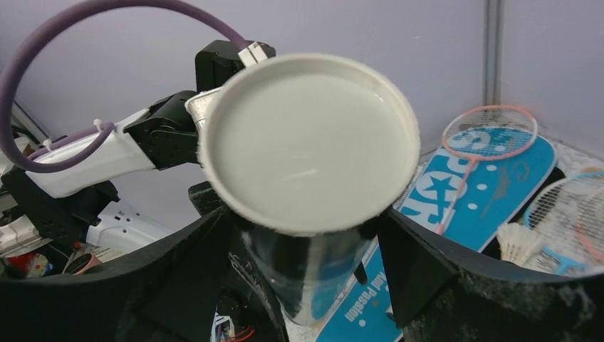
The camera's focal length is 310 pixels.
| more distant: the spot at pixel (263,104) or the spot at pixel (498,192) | spot at pixel (498,192) |
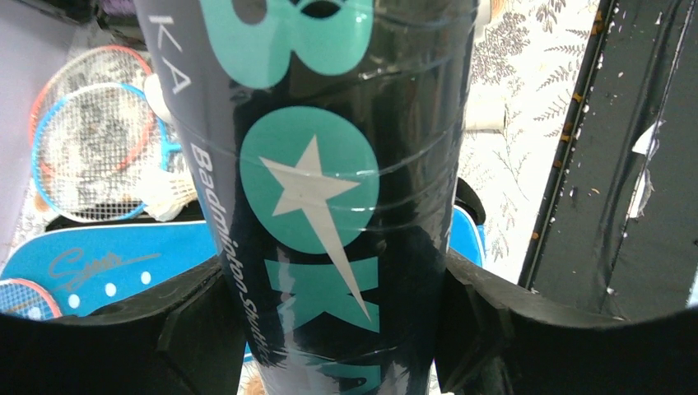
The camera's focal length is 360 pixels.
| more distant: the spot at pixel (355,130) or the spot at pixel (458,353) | spot at pixel (458,353) |
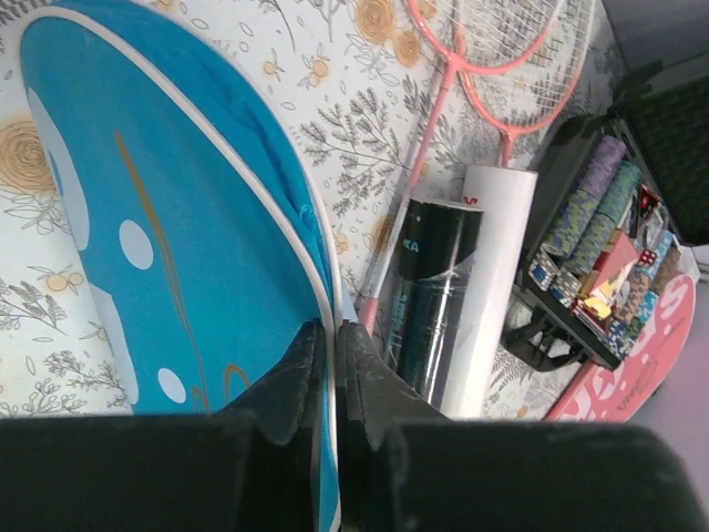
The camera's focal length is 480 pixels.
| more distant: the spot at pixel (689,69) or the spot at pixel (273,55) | spot at pixel (689,69) |
